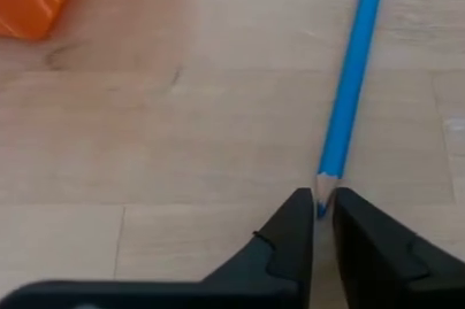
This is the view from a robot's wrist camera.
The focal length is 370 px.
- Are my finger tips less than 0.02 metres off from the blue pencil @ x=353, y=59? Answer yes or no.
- No.
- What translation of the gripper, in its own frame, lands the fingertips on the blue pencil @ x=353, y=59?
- Right by 0.013 metres, up by 0.036 metres and forward by 0.036 metres.
